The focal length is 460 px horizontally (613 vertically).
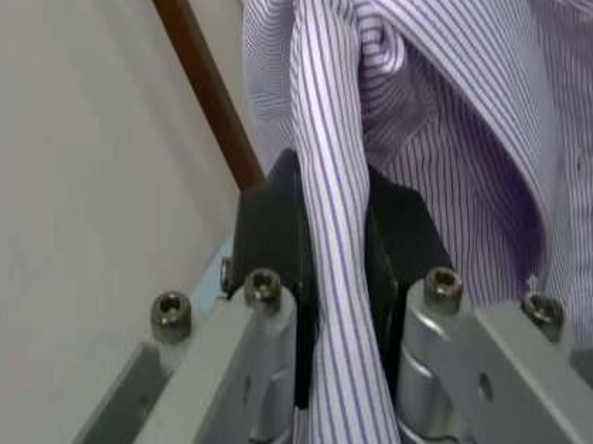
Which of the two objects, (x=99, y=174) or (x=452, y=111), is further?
(x=99, y=174)

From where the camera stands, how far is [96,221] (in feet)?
2.110

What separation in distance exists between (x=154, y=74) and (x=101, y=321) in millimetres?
330

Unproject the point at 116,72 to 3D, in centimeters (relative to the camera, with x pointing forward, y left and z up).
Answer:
(70.1, 28.4, 17.7)

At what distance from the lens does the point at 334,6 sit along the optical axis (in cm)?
13.1

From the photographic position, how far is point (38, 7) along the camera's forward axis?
23.49 inches

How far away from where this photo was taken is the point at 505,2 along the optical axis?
144mm

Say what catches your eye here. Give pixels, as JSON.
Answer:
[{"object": "pole", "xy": [174, 14]}]

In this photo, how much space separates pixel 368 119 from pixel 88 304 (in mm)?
579

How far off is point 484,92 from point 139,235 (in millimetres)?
646

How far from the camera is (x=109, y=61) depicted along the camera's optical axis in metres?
0.693

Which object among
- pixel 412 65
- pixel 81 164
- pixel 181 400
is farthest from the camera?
pixel 81 164

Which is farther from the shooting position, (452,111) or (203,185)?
(203,185)

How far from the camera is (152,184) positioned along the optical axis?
2.436 ft

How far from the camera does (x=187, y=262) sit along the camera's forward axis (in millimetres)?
795

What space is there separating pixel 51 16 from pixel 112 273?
0.937ft

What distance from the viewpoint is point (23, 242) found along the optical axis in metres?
0.547

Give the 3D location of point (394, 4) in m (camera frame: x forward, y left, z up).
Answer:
(0.133, -0.028, 0.048)
